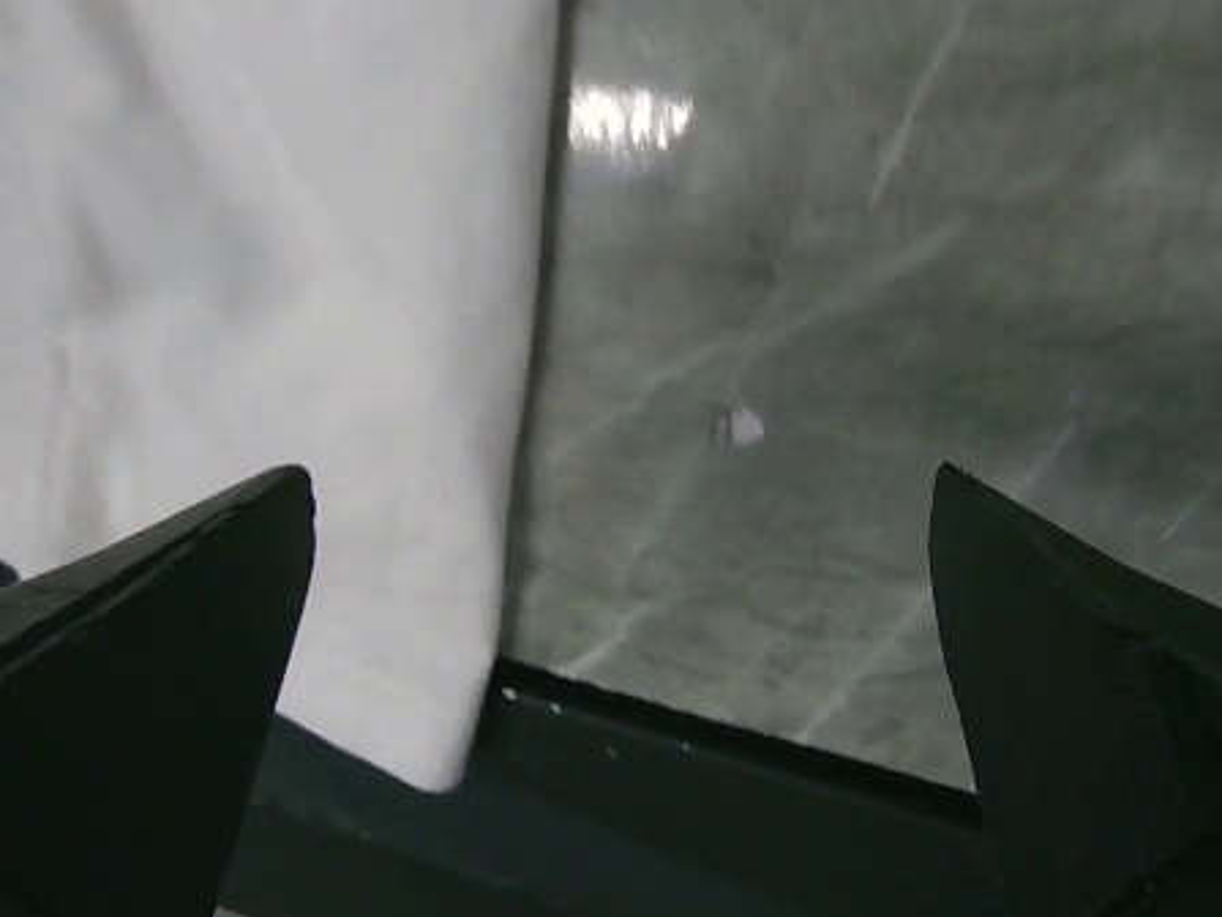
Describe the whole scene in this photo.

A gripper's jaws frame a view looking down at a glossy, marble-like surface with white fabric lying on the left. A small pale speck sits on the surface, and light reflects off it near the top. A dark edge runs along the bottom.

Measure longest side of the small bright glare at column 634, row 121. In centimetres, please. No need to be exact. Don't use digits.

two centimetres

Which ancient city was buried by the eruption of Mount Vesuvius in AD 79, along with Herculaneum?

Pompeii

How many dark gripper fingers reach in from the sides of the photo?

Two fingers

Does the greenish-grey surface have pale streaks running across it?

Yes, several pale streaks run across it.

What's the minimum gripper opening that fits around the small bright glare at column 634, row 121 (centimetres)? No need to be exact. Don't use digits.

one centimetre

